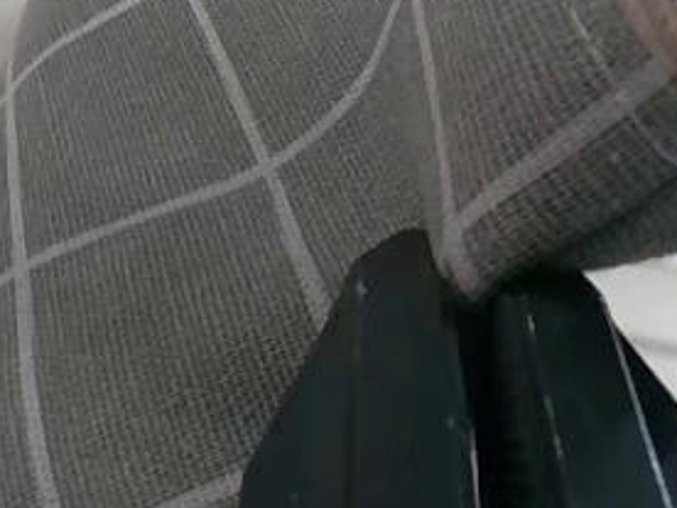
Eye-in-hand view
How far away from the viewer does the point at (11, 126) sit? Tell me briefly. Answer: Somewhere near 15.8 centimetres.
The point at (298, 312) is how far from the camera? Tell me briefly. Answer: Looks like 10.7 centimetres.
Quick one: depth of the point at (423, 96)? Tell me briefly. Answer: Maybe 9.4 centimetres.
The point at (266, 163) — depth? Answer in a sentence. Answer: The point at (266, 163) sits about 12.0 centimetres away.
